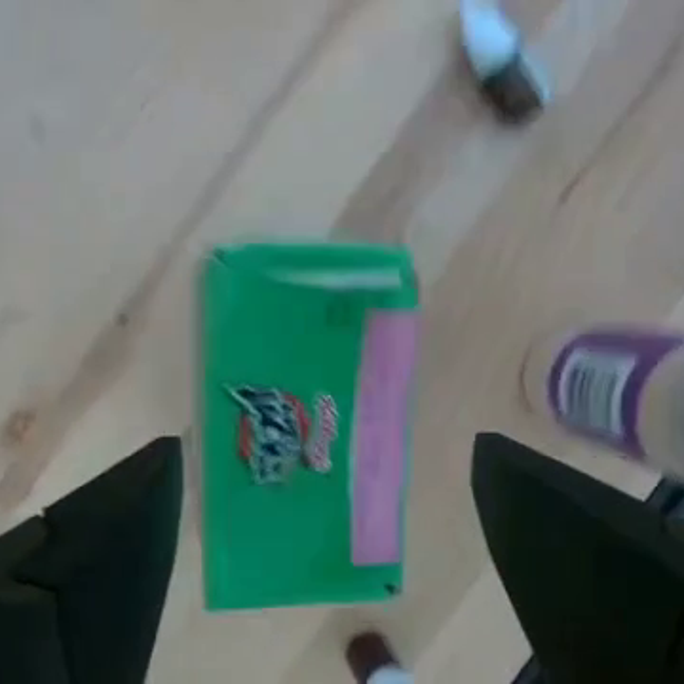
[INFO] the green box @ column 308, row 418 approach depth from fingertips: 1.5cm.
